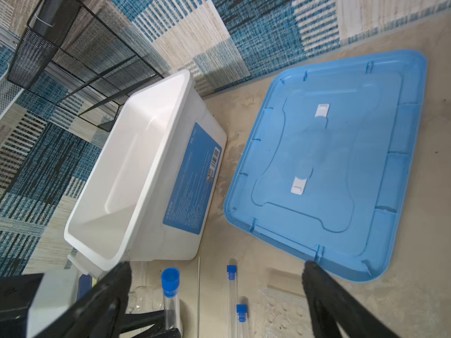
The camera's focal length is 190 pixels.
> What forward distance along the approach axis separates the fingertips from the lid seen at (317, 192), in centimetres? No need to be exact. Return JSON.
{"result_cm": 18}
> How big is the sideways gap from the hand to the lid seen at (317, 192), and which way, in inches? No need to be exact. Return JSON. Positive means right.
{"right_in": 6}
